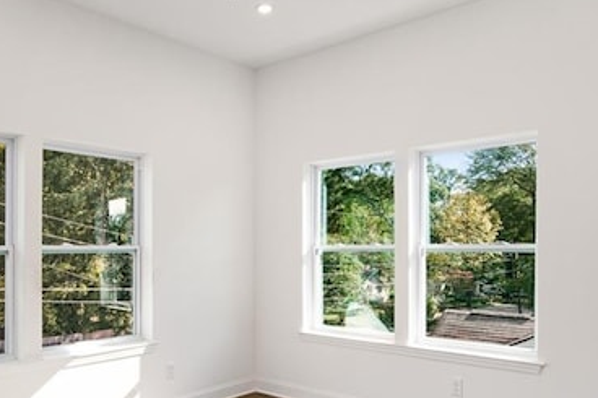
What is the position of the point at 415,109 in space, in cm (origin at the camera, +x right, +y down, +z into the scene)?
(87, -66, 424)

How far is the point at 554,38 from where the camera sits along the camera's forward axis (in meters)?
3.65

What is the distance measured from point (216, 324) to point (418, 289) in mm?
1782

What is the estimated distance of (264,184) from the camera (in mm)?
5181

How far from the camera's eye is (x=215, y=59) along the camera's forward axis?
194 inches

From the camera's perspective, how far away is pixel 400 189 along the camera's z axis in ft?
14.1

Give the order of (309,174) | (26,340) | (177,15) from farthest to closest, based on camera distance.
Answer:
(309,174) → (177,15) → (26,340)

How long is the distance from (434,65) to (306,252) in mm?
1861

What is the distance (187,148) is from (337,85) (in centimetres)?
137

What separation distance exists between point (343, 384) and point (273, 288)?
1098 mm

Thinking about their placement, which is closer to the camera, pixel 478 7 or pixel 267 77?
pixel 478 7

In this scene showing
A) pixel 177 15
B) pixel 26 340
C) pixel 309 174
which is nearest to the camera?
pixel 26 340

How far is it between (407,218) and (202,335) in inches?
78.4

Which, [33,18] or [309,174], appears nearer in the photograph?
[33,18]

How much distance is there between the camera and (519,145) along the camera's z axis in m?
3.88

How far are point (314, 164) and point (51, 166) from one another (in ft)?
7.23

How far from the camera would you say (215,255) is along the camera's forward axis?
477 centimetres

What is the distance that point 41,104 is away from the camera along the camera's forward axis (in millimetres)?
3625

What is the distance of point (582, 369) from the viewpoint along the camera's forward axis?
3371mm

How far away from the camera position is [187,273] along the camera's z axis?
14.8 feet

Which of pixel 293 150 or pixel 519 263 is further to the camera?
pixel 293 150

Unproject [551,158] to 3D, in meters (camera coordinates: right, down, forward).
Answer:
(1.60, -0.25, 3.61)

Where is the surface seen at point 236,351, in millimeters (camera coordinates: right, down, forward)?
(-585, 1422, 4902)
